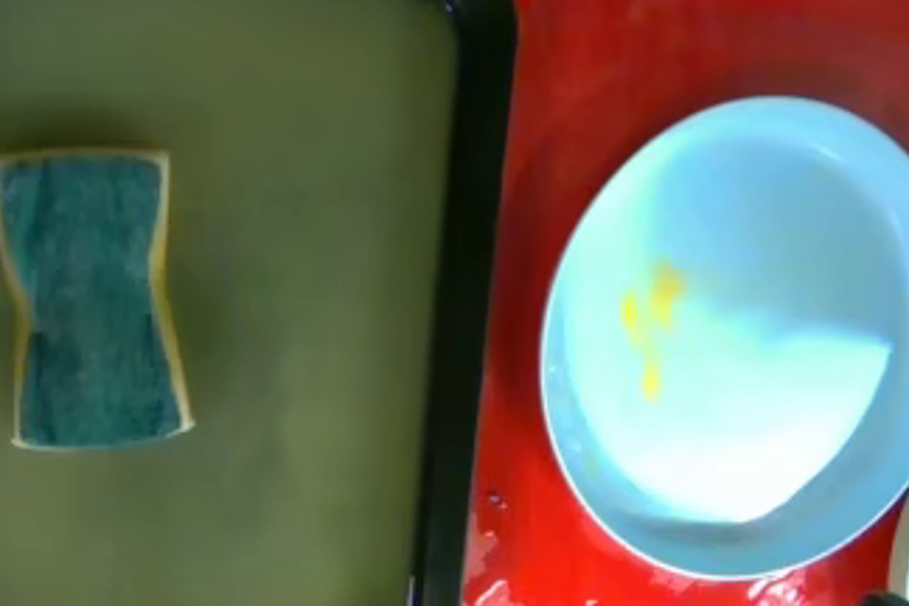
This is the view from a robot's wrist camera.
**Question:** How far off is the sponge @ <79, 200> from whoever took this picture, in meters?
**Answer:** 0.274 m

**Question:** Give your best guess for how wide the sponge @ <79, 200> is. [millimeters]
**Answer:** 45 mm

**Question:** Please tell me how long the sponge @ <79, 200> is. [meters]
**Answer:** 0.091 m

